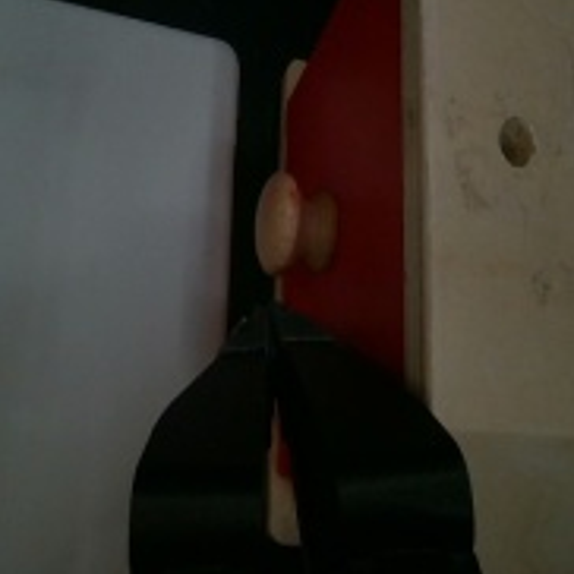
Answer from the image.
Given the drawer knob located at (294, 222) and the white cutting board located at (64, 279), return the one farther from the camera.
the white cutting board
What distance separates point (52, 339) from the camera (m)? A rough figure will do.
about 0.17 m
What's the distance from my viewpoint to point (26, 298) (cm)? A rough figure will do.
about 17 cm
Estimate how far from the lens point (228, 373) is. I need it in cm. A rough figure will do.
about 10 cm
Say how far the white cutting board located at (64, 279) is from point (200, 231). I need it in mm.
about 53 mm
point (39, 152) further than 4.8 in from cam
yes
